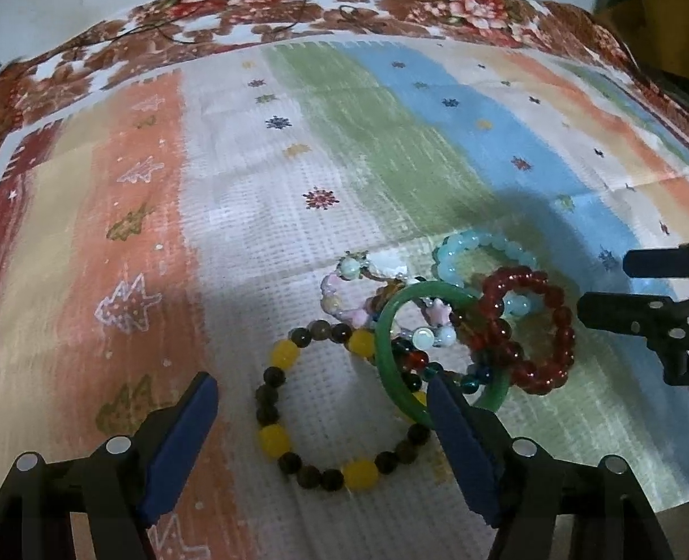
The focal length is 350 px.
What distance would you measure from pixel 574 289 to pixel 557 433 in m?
0.100

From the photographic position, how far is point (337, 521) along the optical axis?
0.116m

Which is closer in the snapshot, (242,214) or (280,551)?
(280,551)

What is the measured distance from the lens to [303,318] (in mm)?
174

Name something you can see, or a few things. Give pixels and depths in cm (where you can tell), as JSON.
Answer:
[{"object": "dark red bead bracelet", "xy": [551, 334]}, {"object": "striped tablecloth", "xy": [260, 154], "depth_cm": 25.8}, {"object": "green bangle", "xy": [387, 312]}, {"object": "floral cloth", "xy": [260, 11], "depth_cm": 54.5}, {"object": "pale blue bead bracelet", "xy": [463, 244]}]

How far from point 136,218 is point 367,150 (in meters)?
0.185

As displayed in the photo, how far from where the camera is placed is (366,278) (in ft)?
0.625

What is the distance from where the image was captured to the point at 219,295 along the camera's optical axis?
0.180 metres

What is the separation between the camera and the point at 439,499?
12.3cm

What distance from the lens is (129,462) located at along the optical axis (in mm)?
61

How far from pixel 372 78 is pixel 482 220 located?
247mm

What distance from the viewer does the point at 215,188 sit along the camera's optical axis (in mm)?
231

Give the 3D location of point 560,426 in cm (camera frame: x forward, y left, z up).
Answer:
(14.3, -11.3, -7.4)

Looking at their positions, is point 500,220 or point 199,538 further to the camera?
point 500,220

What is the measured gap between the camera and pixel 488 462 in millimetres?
68

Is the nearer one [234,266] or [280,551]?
[280,551]

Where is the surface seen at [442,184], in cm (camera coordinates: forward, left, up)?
(24.6, -7.4, 7.1)

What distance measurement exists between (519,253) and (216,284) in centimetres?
18.9
